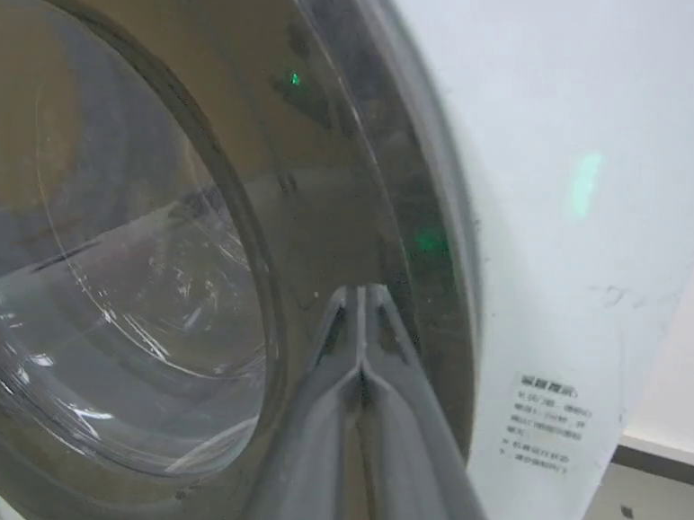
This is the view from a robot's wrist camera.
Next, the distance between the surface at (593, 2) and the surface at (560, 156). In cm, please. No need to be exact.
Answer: Estimated: 4 cm.
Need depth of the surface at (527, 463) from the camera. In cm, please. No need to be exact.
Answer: Close to 19 cm.
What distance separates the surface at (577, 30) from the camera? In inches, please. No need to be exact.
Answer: About 5 in from the camera.
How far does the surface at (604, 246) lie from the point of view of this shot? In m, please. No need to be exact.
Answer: I'd say 0.15 m.
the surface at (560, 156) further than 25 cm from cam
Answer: nope
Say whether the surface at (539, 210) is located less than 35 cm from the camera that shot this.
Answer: yep
